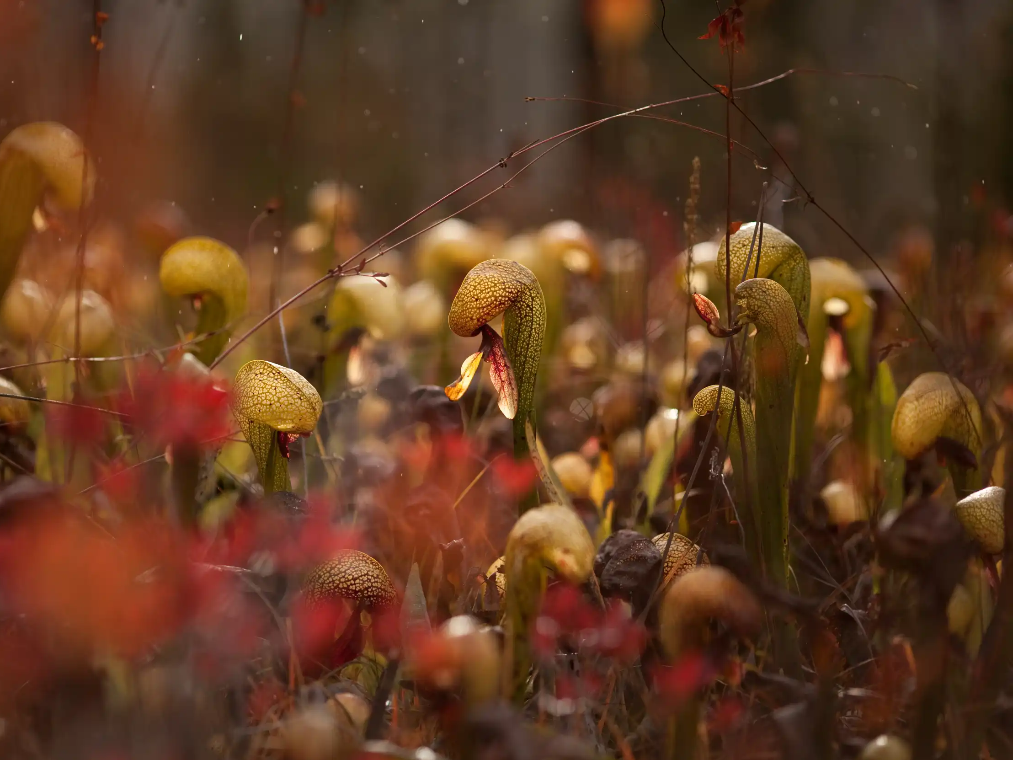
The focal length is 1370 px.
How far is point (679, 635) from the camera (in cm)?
68.0
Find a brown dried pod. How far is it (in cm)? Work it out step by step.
Position in the image: (924, 543)
Edge pixels: (888, 514), (962, 572)
Apparent span = √((962 - 888)² + (572 - 514)²) = 94 px
Real span ≈ 4.3 cm
Distance = focal length · real span / apparent span = 1370 · 4.3 / 94 = 62.7 cm
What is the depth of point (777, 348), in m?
0.79
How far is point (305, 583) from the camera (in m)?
0.77
